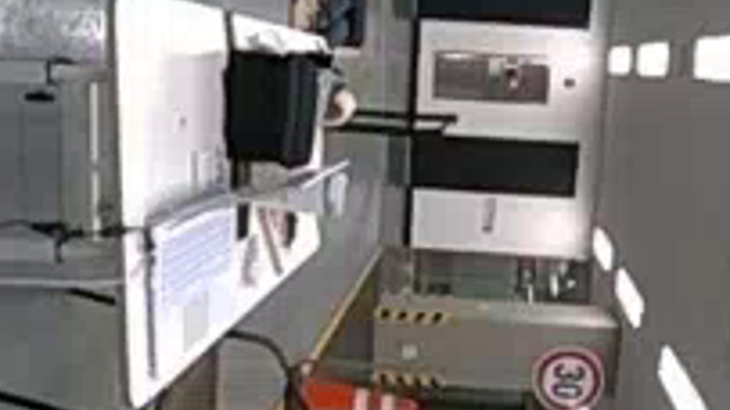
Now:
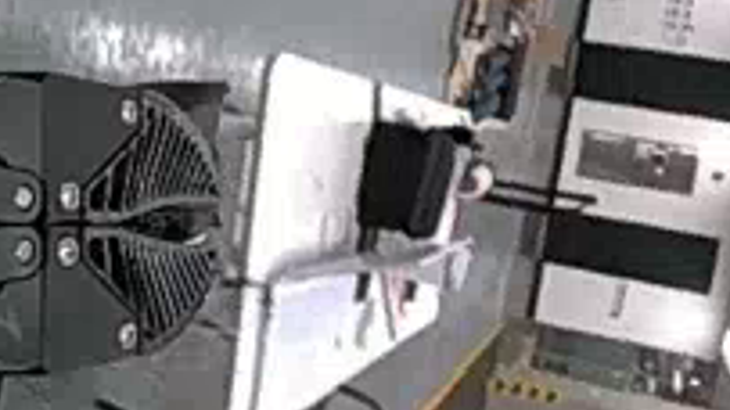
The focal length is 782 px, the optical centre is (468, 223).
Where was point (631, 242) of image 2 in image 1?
[494, 157]
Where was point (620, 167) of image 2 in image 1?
[475, 84]
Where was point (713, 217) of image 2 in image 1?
[569, 123]
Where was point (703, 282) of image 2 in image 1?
[567, 186]
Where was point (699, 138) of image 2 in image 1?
[547, 47]
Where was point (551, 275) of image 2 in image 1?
[422, 199]
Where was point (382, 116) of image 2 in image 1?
[238, 45]
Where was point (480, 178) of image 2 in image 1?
[344, 102]
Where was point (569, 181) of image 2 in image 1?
[427, 103]
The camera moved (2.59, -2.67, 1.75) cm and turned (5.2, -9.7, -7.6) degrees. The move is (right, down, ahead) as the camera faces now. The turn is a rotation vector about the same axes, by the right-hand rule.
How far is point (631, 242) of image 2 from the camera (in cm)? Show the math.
In image 1: (494, 157)
Lens distortion: small
Without the rotation = (494, 157) rotated by (-5.2, 9.7, 7.6) degrees = (632, 240)
Shift in y = 240 - 242 = -2 px, too small to triangulate
Depth: about 1010.9 cm
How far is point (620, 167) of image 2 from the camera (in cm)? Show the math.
In image 1: (475, 84)
Lens distortion: small
Without the rotation = (475, 84) rotated by (-5.2, 9.7, 7.6) degrees = (622, 165)
Shift in x = 622 - 620 = 2 px, too small to triangulate
Depth: about 1011.4 cm
